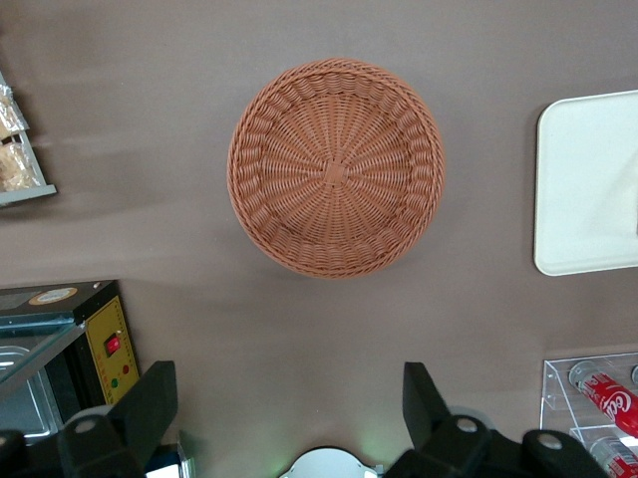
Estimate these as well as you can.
Q: Checking: how far is the point at x=219, y=195 from my camera right now in cm?
A: 58.6 cm
Q: From the camera, how far is the basket at pixel x=336, y=167 in cm?
A: 55.9 cm
Q: From this vantage point, how far off is the point at x=478, y=155 in cm?
A: 57.0 cm
Q: Calculate the distance from the basket at pixel x=336, y=167 to the tray at pixel x=587, y=190. (in cm)
A: 38.3 cm
Q: Does the tray at pixel x=587, y=190 or the point at x=464, y=446 sit farther from the camera?
A: the tray at pixel x=587, y=190
Q: What depth does the camera see the point at x=289, y=312 at in cm?
A: 63.8 cm
Q: The point at x=275, y=285 is how far from the camera in cm?
A: 62.5 cm
